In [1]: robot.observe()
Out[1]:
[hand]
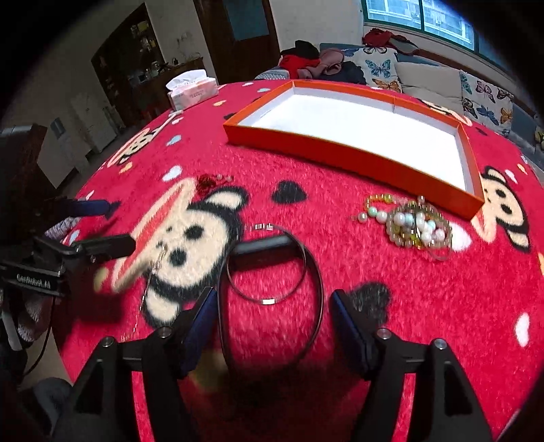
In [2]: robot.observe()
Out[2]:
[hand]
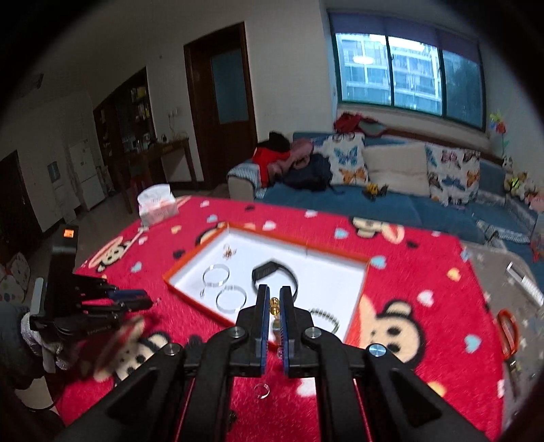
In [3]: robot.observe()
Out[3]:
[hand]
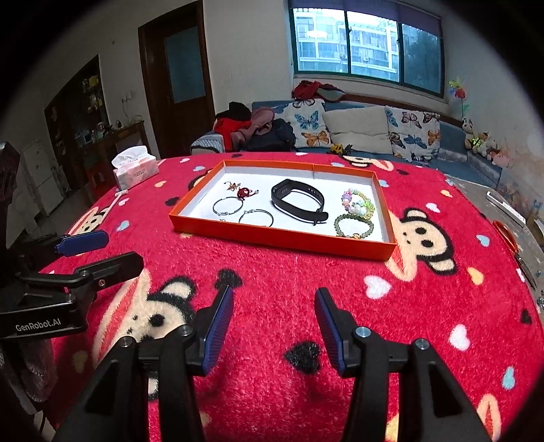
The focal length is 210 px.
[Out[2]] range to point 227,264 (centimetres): 37.9
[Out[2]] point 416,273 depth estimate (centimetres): 30.5
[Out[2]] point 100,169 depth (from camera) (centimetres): 319.2
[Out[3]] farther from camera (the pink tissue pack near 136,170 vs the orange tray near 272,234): pink tissue pack
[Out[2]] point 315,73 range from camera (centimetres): 149.8
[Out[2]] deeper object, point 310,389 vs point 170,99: point 170,99
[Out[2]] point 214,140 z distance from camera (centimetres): 251.8
